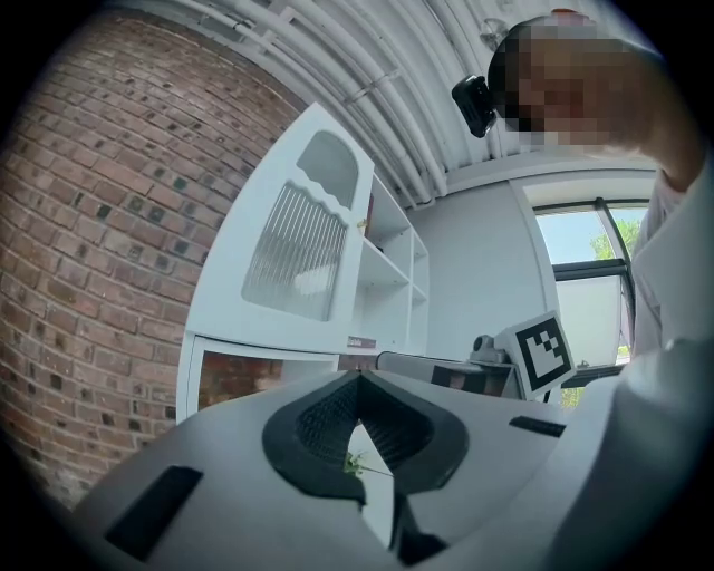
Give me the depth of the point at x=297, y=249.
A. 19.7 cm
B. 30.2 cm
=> B.
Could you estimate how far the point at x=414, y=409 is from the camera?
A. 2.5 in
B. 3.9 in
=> A.
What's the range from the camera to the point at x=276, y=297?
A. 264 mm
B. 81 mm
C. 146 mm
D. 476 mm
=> A.
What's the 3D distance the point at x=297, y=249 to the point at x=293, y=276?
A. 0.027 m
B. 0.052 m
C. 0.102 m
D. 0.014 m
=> B.
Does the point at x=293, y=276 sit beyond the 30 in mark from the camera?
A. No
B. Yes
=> A.
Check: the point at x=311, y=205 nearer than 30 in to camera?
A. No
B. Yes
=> B.
